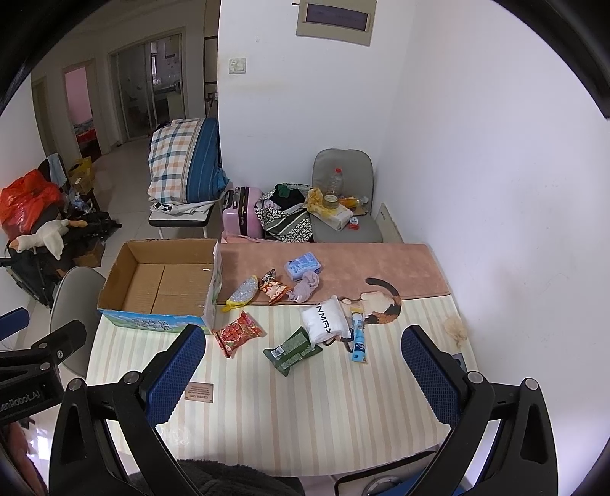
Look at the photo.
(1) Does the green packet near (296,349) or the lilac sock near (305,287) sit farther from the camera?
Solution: The lilac sock
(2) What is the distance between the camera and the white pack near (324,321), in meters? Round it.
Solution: 0.55 m
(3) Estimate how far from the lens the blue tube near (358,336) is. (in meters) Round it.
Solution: 0.55 m
